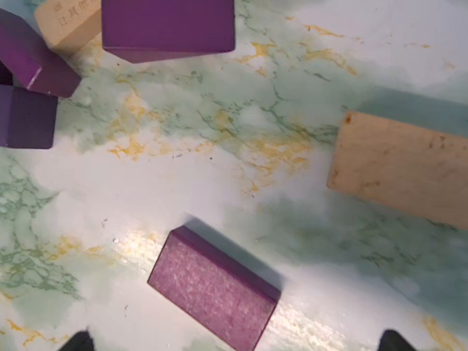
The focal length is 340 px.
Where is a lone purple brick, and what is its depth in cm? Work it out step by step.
Position in the image: (215, 289)
Edges: (160, 253), (265, 326)
Apparent span = √((265 - 160)² + (326 - 253)²) = 128 px
Real span ≈ 5.8 cm
Depth = focal length × real span / apparent span = 340 × 5.8 / 128 = 15.4 cm
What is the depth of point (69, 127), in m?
0.20
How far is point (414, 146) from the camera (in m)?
0.13
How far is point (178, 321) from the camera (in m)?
0.18
